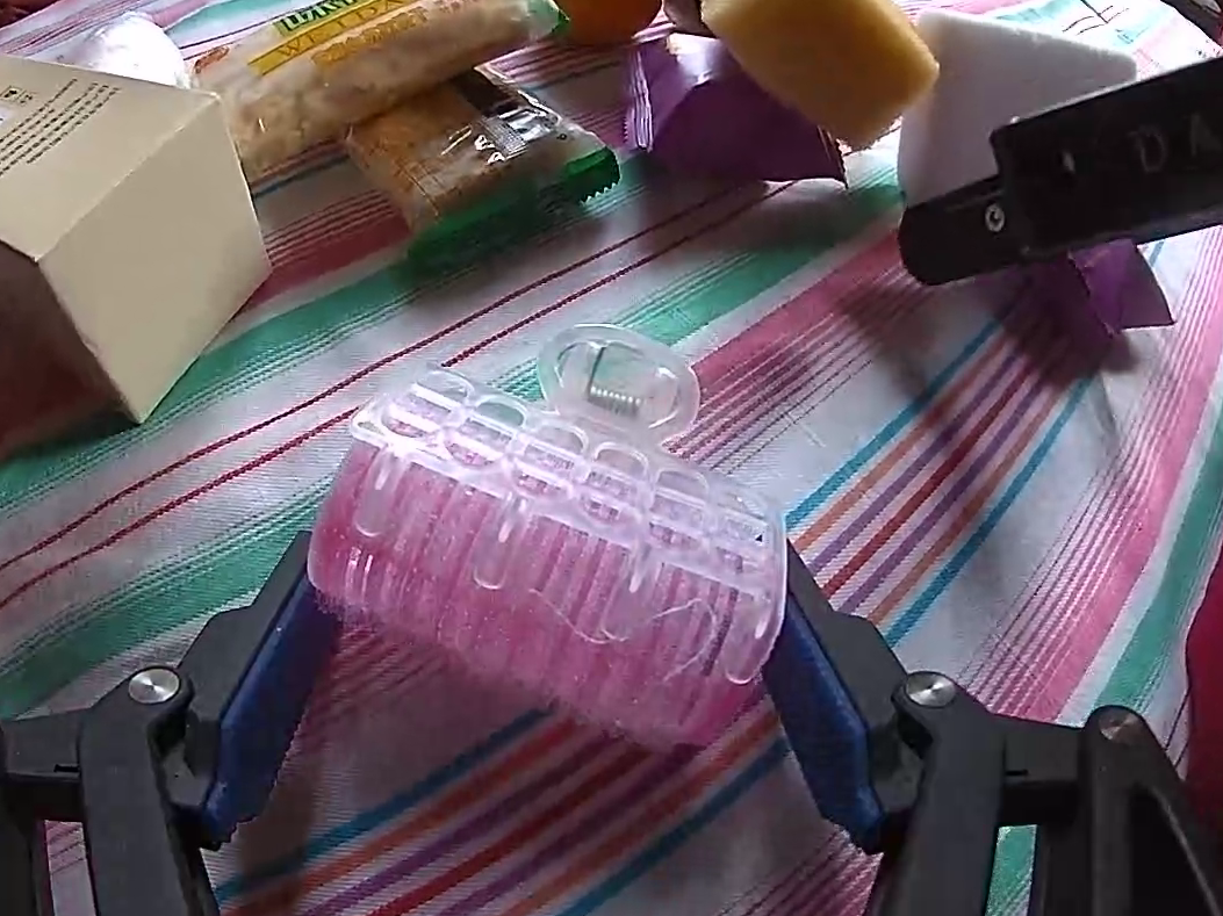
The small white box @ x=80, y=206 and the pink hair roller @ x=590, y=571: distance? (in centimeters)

10.1 cm.

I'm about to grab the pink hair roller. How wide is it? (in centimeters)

6.3 cm.

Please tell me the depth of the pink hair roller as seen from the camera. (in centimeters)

8.7 cm.

